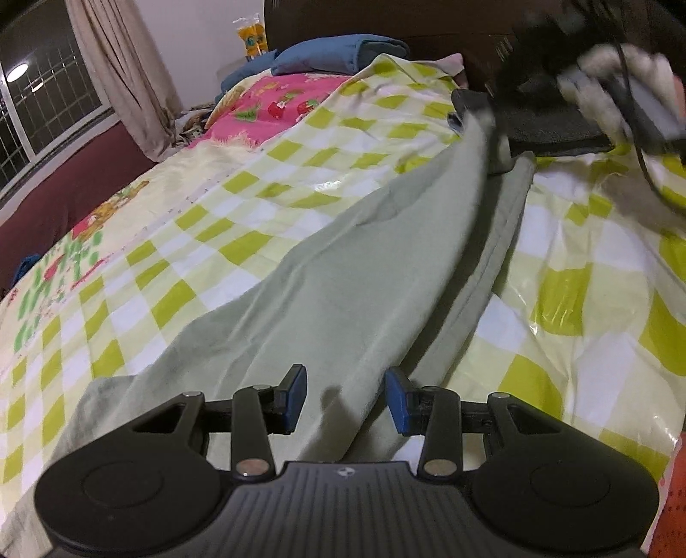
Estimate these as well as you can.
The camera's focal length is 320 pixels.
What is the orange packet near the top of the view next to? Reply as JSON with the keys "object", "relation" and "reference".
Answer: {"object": "orange packet", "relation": "next to", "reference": "blue pillow"}
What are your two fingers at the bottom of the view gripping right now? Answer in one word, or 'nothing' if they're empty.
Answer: Nothing
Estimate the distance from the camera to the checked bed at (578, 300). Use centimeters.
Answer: 19.1 centimetres
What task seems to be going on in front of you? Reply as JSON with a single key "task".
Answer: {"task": "handling a grey-green piece of fabric on a bed, possibly to fold it"}
